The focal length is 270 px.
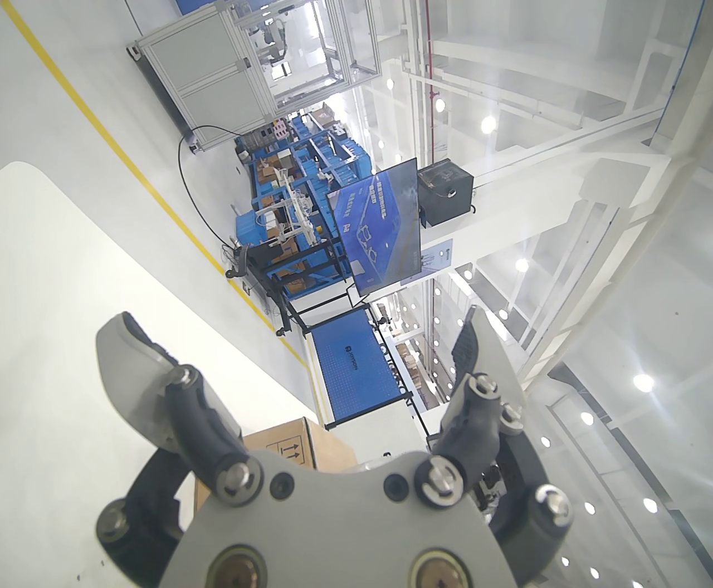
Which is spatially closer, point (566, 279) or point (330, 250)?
point (330, 250)

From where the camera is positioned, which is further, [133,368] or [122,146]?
[122,146]

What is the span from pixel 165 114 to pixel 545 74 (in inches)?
175.88

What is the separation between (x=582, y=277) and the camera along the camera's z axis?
12.913 feet

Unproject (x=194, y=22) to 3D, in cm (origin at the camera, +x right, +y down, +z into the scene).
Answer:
(-121.0, -227.9, 200.2)

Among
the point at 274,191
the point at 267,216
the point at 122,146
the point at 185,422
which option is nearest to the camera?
the point at 185,422

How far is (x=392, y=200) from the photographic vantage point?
2445 mm

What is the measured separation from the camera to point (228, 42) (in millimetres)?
2170

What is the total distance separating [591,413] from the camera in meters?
4.441

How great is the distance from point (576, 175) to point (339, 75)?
129.73 inches

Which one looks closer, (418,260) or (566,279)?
(418,260)

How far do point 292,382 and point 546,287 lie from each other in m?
4.344

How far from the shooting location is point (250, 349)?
219.5cm

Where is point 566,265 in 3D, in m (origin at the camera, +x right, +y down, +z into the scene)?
(3.600, -0.531, 4.104)

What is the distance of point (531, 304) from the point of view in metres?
4.642

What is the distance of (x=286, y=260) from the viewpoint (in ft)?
8.913

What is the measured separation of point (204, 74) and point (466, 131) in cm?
391.3

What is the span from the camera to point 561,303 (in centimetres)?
425.7

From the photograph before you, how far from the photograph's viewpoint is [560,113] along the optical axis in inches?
131.00

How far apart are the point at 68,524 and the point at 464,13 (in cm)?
575.0

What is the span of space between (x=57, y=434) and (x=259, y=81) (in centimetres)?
318.1

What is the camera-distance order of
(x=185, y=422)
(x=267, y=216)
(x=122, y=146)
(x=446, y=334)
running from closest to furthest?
(x=185, y=422), (x=122, y=146), (x=267, y=216), (x=446, y=334)

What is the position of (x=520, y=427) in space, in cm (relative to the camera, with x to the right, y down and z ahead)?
(5.3, 3.8, 7.6)
